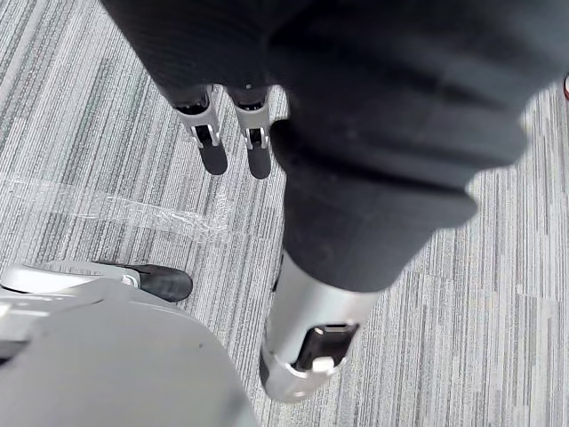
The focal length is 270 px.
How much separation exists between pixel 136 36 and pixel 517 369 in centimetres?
136.8

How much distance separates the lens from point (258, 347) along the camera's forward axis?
0.597 metres

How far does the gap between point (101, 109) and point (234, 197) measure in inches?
11.97

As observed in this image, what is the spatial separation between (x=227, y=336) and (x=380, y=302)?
0.405 m

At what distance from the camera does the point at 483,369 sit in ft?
2.897

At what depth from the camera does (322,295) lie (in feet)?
0.246

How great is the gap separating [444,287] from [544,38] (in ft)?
3.074

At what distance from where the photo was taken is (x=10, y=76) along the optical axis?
0.488 metres

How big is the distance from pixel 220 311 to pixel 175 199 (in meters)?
0.252

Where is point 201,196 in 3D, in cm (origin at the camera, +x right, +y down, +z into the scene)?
(-19.5, -5.4, 58.0)

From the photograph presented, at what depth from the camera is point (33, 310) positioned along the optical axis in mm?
169

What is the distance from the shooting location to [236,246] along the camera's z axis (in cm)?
59.8

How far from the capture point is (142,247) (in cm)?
53.3

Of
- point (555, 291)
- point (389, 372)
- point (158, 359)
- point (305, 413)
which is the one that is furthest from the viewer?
point (555, 291)

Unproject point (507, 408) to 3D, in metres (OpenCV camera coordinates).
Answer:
(0.735, 0.642, 0.922)

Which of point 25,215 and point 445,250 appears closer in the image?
point 25,215

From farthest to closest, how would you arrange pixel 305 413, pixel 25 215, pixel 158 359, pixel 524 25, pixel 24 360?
pixel 305 413 → pixel 25 215 → pixel 158 359 → pixel 24 360 → pixel 524 25

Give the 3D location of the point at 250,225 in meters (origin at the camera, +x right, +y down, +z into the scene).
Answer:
(-0.096, 0.010, 0.614)

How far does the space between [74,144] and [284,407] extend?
0.688 m

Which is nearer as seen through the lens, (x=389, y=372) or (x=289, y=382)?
(x=289, y=382)

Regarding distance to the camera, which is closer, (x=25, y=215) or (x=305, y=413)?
(x=25, y=215)

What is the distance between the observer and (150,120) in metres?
0.563

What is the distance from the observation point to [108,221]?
0.520 metres
